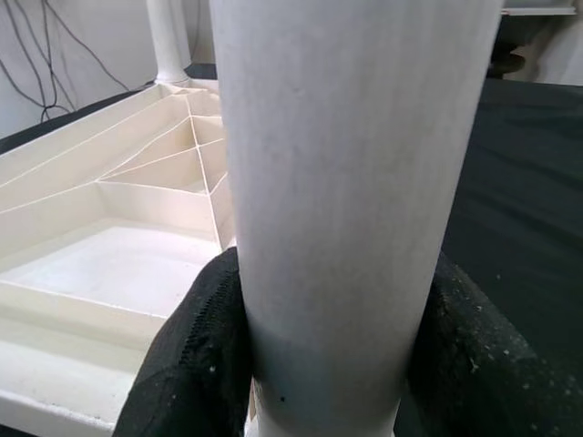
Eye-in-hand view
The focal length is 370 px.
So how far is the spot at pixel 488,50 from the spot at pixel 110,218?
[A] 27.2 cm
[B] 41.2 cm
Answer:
[A]
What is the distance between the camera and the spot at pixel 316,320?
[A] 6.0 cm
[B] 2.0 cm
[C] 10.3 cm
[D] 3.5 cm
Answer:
[A]
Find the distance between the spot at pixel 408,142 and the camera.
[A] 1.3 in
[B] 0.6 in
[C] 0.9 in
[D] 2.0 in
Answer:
[D]
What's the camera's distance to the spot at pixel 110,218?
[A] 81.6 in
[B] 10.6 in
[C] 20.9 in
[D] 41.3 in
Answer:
[B]
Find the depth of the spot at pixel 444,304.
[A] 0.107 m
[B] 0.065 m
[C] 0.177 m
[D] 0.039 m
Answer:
[B]
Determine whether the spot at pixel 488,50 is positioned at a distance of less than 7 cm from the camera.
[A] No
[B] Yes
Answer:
[B]
